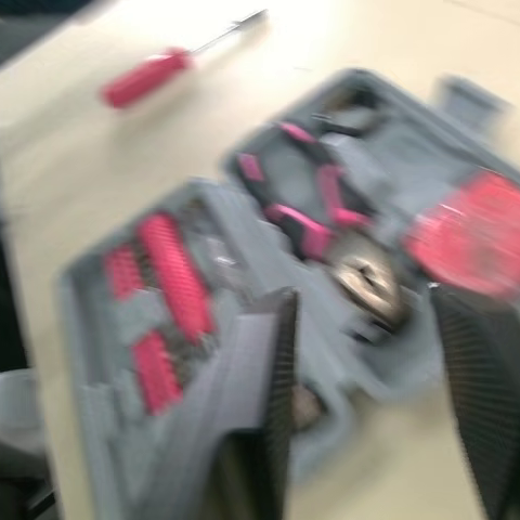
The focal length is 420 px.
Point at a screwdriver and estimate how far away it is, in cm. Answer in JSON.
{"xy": [161, 67], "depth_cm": 39.5}
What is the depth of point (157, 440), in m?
0.20
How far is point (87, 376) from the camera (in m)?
0.22
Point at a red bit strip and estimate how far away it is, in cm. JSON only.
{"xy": [176, 273], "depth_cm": 24.2}
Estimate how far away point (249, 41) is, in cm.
39.6
